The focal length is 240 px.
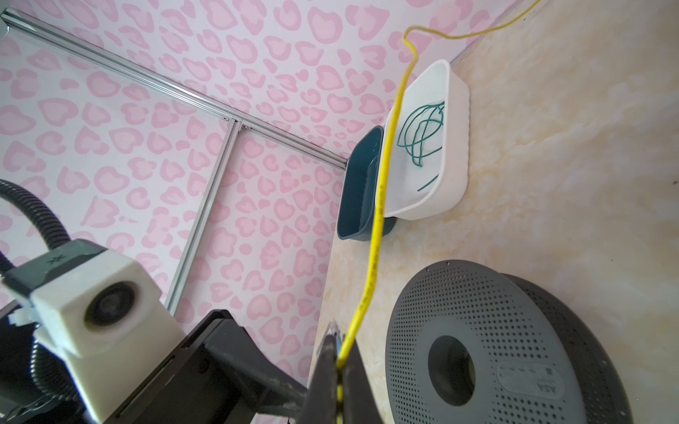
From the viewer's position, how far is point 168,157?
70.0 centimetres

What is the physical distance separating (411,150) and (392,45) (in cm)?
20.5

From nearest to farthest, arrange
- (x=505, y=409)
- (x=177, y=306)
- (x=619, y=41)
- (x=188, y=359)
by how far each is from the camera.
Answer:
1. (x=188, y=359)
2. (x=505, y=409)
3. (x=619, y=41)
4. (x=177, y=306)

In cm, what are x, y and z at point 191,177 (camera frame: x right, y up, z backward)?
(-44.2, 10.1, -71.5)

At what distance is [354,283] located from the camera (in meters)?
0.571

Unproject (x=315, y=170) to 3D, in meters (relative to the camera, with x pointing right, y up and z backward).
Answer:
(-0.083, 0.151, -0.892)

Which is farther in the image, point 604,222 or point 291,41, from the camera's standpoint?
point 291,41

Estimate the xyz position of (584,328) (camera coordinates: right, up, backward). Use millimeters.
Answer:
(207, -90, -198)

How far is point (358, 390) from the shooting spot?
66mm

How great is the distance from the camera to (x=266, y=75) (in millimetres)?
629

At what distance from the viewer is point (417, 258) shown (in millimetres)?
405

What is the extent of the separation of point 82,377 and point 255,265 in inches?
25.86

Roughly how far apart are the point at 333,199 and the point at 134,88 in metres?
0.683

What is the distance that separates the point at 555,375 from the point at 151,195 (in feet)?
2.805

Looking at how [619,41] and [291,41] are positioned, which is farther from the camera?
[291,41]

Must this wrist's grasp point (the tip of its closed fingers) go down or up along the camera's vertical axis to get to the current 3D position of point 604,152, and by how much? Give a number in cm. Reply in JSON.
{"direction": "up", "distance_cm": 10.4}

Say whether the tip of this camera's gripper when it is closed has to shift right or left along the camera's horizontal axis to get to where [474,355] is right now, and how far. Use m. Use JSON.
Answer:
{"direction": "right", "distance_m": 0.123}

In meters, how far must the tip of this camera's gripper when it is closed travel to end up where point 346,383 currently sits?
0.026

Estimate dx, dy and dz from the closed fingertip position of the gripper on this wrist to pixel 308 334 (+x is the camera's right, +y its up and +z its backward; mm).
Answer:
(-95, -319, -678)

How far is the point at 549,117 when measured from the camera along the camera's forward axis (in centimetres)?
27.4

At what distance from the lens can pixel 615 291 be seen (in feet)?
0.627

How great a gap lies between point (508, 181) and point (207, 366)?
1.164 ft

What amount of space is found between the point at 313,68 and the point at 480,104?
0.394 metres

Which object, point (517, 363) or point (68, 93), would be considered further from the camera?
point (68, 93)

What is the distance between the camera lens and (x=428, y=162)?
1.443 feet

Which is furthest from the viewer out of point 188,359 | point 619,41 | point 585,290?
point 619,41

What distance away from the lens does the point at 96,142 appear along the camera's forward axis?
0.638m
